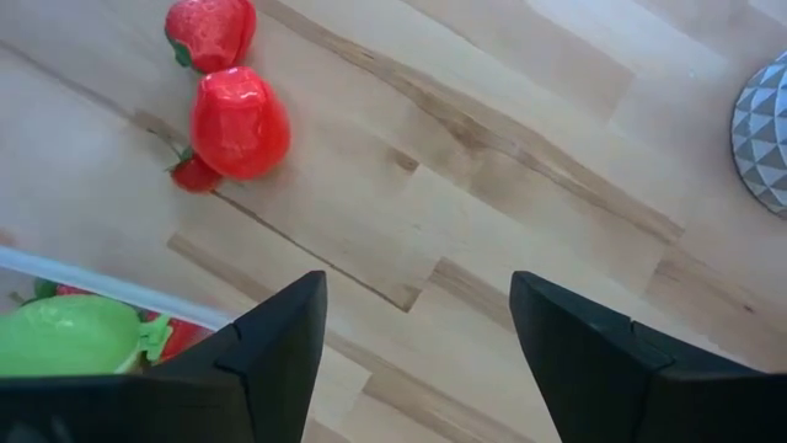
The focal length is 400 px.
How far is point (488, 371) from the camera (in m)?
0.259
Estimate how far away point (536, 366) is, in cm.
9.2
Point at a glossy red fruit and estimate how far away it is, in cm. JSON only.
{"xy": [212, 25], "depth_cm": 22.7}
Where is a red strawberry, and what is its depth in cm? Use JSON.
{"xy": [192, 174], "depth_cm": 24.1}
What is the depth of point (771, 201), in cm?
25.9
